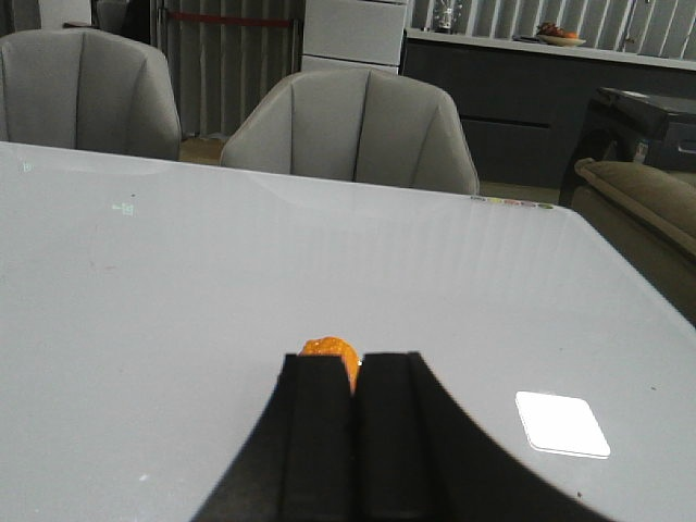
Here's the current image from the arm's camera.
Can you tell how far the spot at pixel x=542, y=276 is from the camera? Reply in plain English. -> The spot at pixel x=542, y=276 sits 64.7 cm from the camera.
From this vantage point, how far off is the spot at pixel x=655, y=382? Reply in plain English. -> The depth of the spot at pixel x=655, y=382 is 47.0 cm.
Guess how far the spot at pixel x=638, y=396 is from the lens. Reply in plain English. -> Along the camera's viewing axis, the spot at pixel x=638, y=396 is 44.6 cm out.
